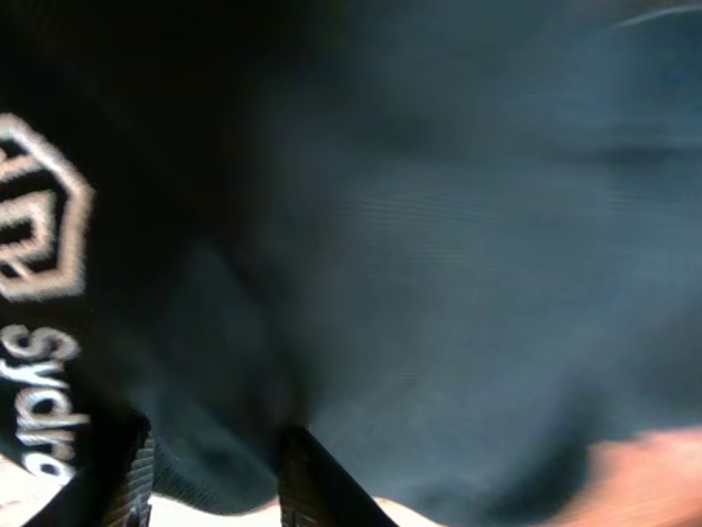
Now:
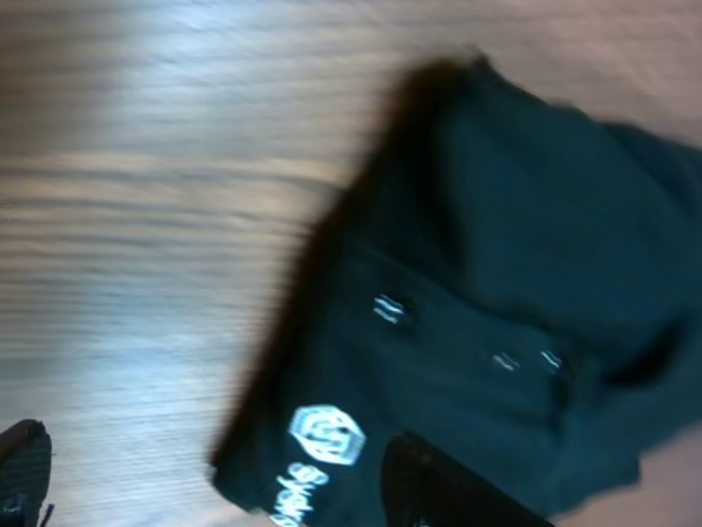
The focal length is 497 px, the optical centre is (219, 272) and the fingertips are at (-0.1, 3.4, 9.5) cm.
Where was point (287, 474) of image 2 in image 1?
[7, 352]
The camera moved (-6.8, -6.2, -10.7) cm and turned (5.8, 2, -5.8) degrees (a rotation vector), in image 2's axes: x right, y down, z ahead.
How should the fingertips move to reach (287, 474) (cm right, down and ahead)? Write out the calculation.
Same point in image 1: (7, 352)
Lens distortion: small
With the camera's turn undone = (7, 352) rotated by (-5.8, -2, 5.8) degrees = (-28, 383)
Shift in x = -28 - 287 = -315 px
Pixels from centre = -28 - 219 = -247 px
Depth = (focal length * move right - pixels from centre * move ahead) / shift = (497 * (-6.8) - (-247) * (-10.7)) / (-315) = (-3379.6 - 2642.9) / (-315) = -6022.5 / (-315) = 19.1 cm
Right of the camera = (x - centre x) * depth / focal length = (287 - 219) * 19.1 / 497 = 2.6 cm
Down from the camera = (y - centre y) * depth / focal length = (474 - 272) * 19.1 / 497 = 7.8 cm
Offset = (right, down, depth) - fingertips = (2.6, 7.8, 19.1) - (-0.1, 3.4, 9.5) = (2.7, 4.4, 9.6) cm
Between the fingers? no
